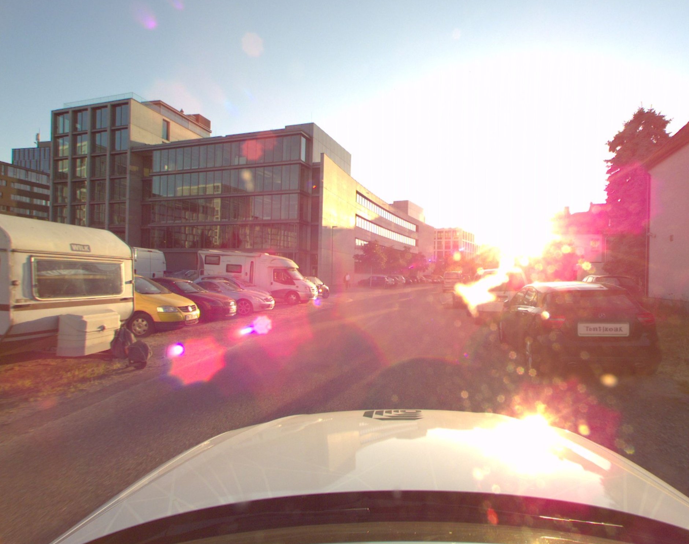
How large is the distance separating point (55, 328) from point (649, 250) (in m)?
18.6

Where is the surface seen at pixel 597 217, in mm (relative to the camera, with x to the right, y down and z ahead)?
(25672, -5436, 33139)

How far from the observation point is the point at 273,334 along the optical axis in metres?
10.2

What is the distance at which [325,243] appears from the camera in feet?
137

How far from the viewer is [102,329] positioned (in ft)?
20.6

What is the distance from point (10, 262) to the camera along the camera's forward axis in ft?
17.9

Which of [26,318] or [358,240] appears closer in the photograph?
[26,318]

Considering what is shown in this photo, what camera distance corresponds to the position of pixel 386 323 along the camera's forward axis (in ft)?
39.3

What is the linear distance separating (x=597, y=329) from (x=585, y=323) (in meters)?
0.19

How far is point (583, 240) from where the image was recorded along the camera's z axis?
3162 cm

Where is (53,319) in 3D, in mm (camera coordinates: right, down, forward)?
(-4331, 704, 5963)

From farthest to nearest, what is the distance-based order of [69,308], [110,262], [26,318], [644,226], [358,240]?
[358,240] > [644,226] > [110,262] > [69,308] > [26,318]

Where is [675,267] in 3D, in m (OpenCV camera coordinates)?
(11.91, -0.16, 11.40)

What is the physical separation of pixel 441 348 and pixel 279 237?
37673 millimetres

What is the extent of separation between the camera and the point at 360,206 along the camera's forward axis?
54128 millimetres

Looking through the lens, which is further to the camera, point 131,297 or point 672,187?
point 672,187

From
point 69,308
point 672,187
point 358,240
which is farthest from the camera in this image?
point 358,240

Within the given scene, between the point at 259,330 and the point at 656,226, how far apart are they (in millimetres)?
15504

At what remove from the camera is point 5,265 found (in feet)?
18.0

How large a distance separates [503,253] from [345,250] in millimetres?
22074

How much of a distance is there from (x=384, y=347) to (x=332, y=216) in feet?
122

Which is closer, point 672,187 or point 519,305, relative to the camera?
point 519,305

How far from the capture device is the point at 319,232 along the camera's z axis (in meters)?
41.0
